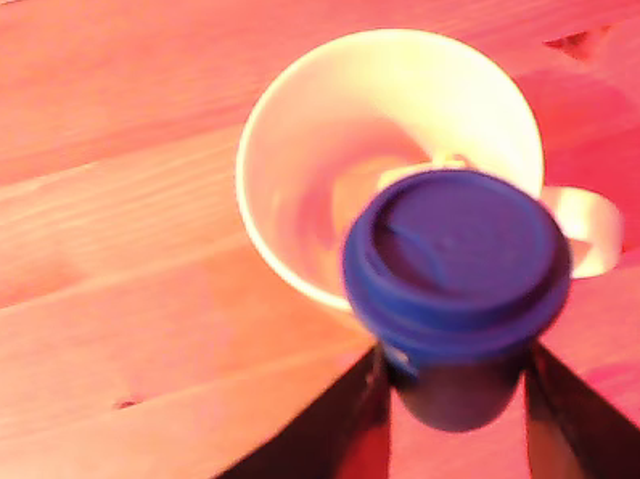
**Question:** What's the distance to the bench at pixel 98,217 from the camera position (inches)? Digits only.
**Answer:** 10.5

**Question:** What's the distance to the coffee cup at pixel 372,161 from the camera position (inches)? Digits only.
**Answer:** 10.1

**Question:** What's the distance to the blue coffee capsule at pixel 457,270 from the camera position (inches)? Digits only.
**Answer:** 3.6

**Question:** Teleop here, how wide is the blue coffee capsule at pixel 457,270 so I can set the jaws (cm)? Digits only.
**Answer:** 2.8

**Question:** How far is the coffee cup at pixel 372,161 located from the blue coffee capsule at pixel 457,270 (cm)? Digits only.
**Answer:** 16.8

